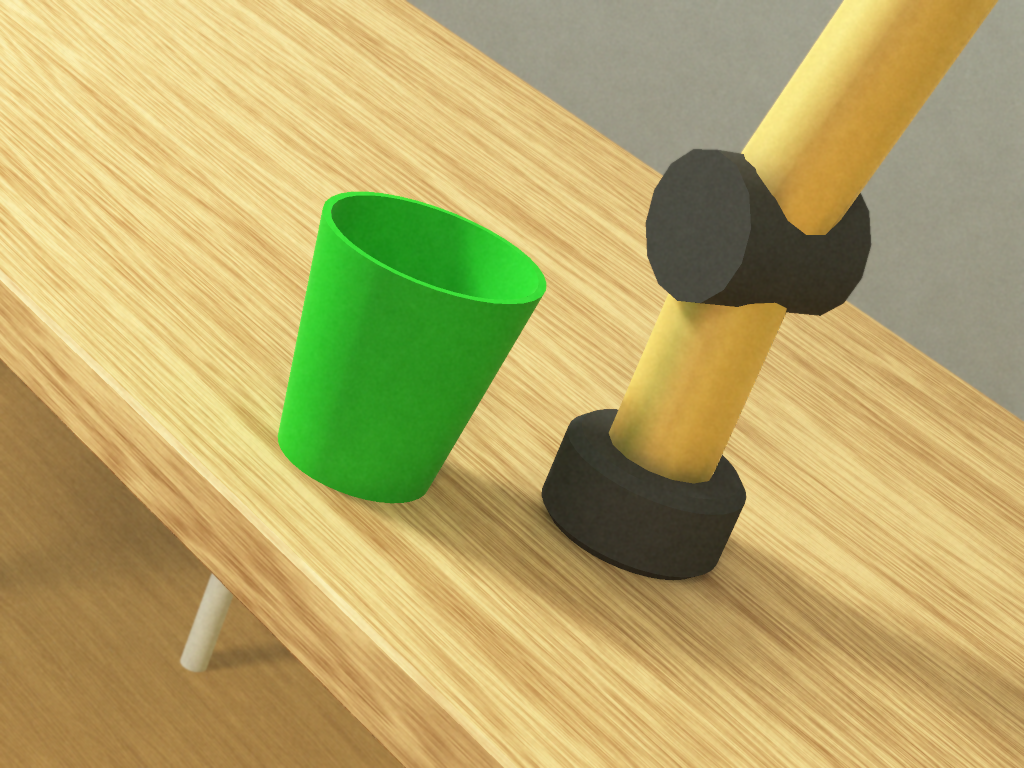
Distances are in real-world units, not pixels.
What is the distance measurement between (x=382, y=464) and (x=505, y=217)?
35.8 centimetres

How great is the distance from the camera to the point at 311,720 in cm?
231.2

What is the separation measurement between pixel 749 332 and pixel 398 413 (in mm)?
127

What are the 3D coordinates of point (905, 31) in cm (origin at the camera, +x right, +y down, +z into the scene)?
(12.7, -11.4, 73.5)

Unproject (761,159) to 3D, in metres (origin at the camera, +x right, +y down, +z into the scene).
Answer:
(0.085, -0.076, 0.776)

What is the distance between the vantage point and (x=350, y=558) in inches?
29.73

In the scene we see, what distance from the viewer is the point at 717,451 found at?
0.824 meters

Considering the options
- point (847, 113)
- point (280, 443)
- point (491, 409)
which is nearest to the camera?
point (847, 113)

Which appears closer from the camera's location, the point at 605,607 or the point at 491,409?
the point at 605,607

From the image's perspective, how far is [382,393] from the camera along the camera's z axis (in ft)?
2.539

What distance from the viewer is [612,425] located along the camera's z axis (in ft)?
2.740

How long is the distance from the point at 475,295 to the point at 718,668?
0.528 feet

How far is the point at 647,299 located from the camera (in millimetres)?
1095

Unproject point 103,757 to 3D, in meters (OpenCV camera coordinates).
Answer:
(-0.381, 0.349, 2.127)

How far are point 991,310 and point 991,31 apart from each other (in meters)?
0.468

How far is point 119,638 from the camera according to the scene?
7.605 ft

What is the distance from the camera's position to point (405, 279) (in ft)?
2.467

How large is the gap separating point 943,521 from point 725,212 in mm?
259

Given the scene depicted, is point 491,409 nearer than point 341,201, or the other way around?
point 341,201

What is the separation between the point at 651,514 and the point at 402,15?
2.176 ft

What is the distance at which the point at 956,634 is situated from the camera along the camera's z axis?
0.877m

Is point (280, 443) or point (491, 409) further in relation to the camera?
point (491, 409)

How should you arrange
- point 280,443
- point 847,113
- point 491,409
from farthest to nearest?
point 491,409, point 280,443, point 847,113
